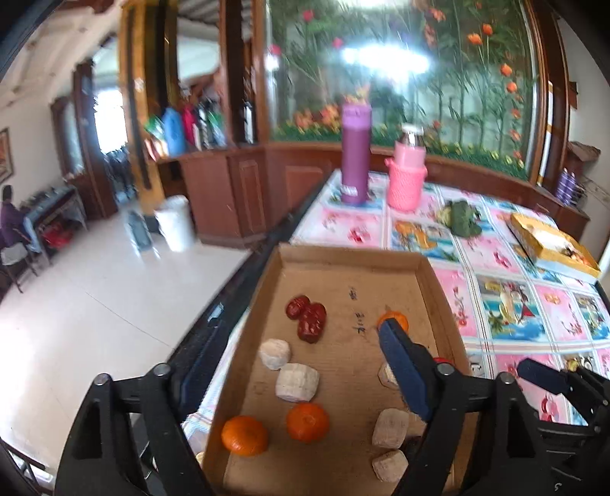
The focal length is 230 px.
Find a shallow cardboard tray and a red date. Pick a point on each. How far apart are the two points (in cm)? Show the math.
Shallow cardboard tray: pixel (354, 283), depth ≈ 30.0 cm
Red date: pixel (297, 305), depth ≈ 25.1 cm
Offset across the image ≈ 7.6 cm
Depth offset = 30.0 - 25.1 = 4.9 cm
Distance = √(offset across the image² + depth offset²) = √(7.6² + 4.9²) = 9.0 cm
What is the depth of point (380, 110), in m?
1.11
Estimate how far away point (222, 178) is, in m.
1.37
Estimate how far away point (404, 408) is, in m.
0.16
